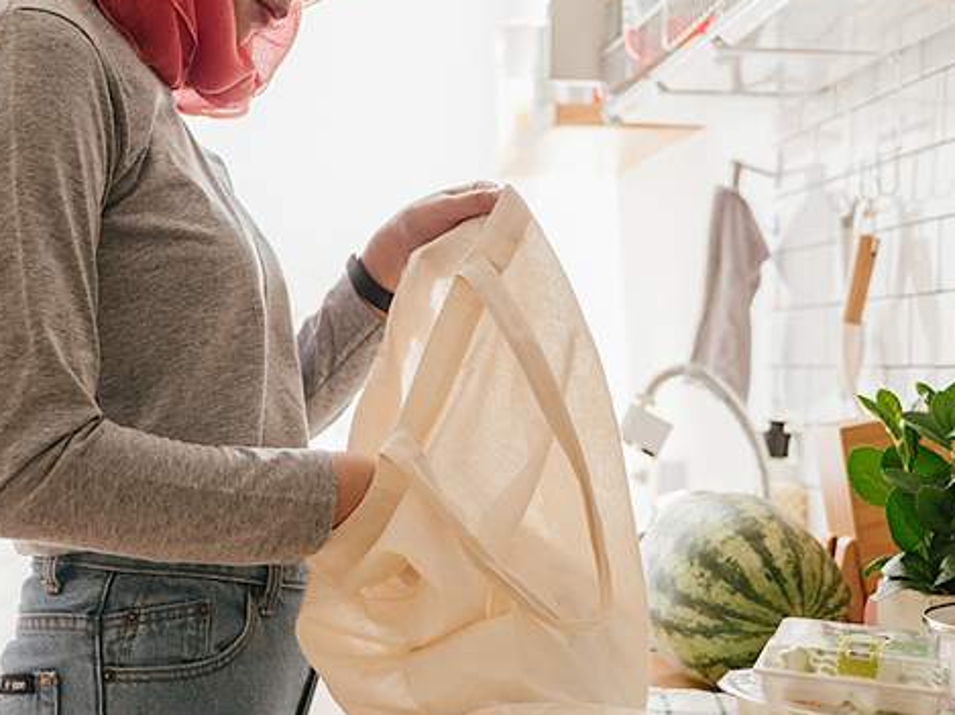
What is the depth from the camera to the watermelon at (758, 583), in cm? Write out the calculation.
Edges: (646, 587), (849, 587)
True size parallel to the image plane ≈ 19.7 cm
Apparent size = 849 - 646 = 203 px
Focal length ≈ 1520 px
Depth = focal length · true size / apparent size = 1520 · 19.7 / 203 = 147.5 cm
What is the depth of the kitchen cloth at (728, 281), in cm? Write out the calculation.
Edges: (744, 197), (719, 380)
True size parallel to the image plane ≈ 29.4 cm
Apparent size = √((744 - 719)² + (380 - 197)²) = 185 px
Depth = focal length · true size / apparent size = 1520 · 29.4 / 185 = 241.6 cm
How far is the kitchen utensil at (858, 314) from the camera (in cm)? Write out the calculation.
Edges: (868, 233), (845, 394)
True size parallel to the image plane ≈ 20.3 cm
Apparent size = √((868 - 845)² + (394 - 233)²) = 163 px
Depth = focal length · true size / apparent size = 1520 · 20.3 / 163 = 189.3 cm
